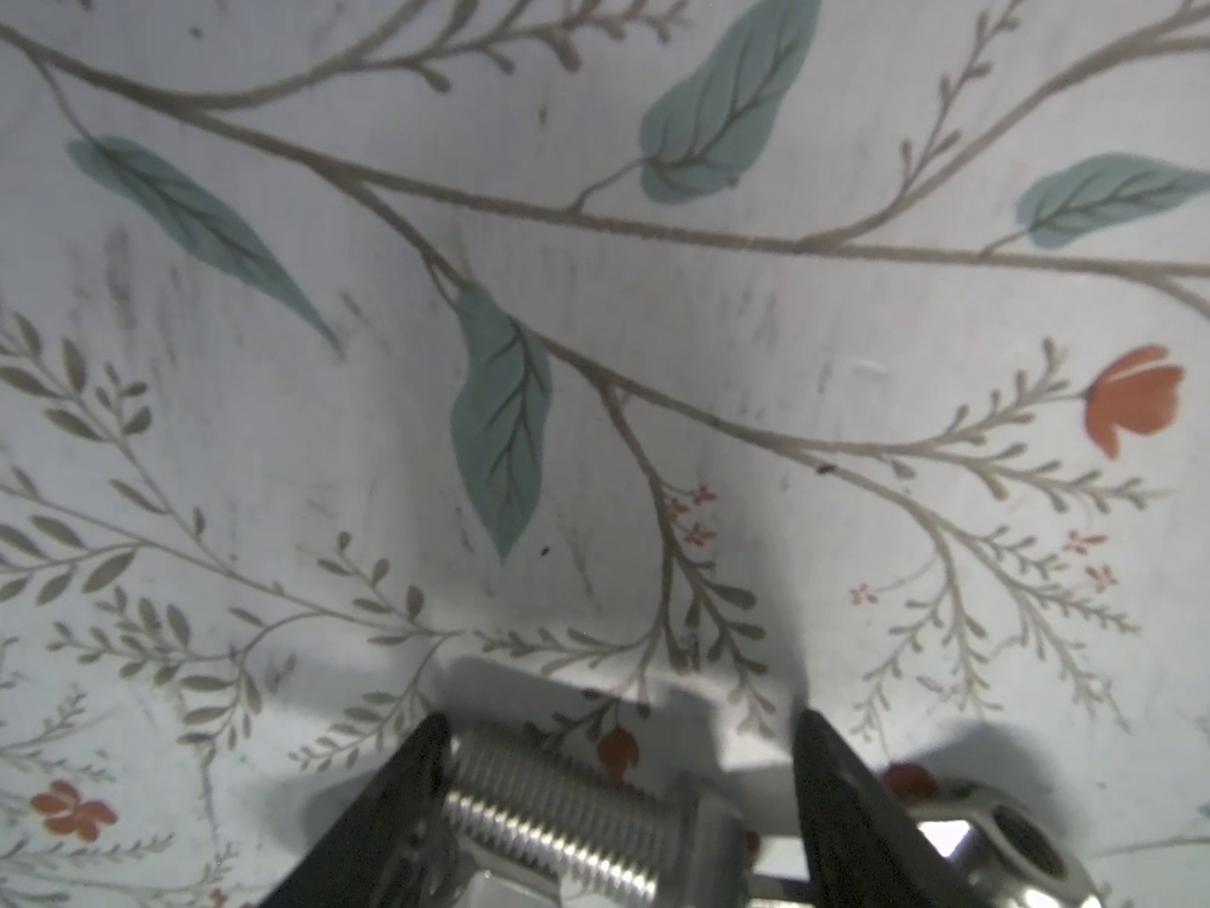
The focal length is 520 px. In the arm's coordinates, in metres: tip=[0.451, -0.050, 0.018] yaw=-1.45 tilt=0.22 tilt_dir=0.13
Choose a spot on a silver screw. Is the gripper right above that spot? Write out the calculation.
Silver screw: pixel (563, 809)
Spot straight below the gripper: (617, 734)
Gap right in the image ≈ -0.010 m
Gap up in the image ≈ -0.007 m
Image right, in the arm's axes = (cos(yaw), sin(yaw)) = (cos(-1.45), sin(-1.45)) = (0.121, -0.993)
Image up, in the arm's axes = (-sin(yaw), cos(yaw)) = (0.993, 0.121)
Move = gap right × image right + gap up × image up = -0.010 × (0.121, -0.993) + (-0.007) × (0.993, 0.121) = (-0.008, 0.009) m
Goal = tip + move = (0.451, -0.050) + (-0.008, 0.009) = (0.443, -0.041) m
Length of the move = √((-0.008)² + 0.009²) = 0.012 m
Lined up (within 0.02 m)? 0.012 < 0.02, so yes
